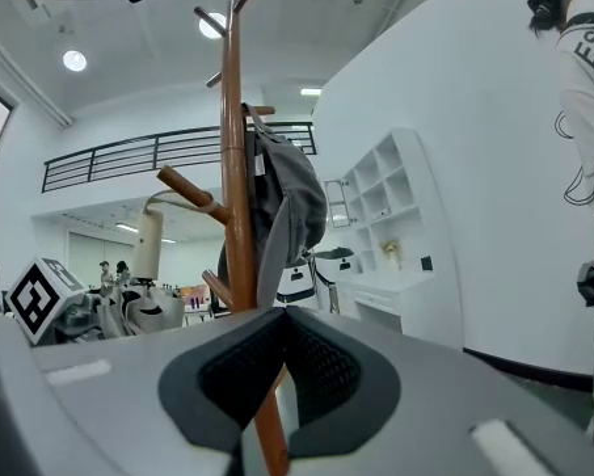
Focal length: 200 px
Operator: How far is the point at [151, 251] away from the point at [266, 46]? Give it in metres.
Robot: My estimate is 5.113 m.
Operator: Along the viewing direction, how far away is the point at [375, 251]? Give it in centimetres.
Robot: Close to 190.8 cm.
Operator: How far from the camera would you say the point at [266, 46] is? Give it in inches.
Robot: 123.4 in or so.
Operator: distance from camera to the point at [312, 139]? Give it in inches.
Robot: I'd estimate 139.7 in.
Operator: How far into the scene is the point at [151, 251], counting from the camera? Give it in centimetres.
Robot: About 20.7 cm.
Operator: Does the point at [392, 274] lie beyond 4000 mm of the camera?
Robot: No.
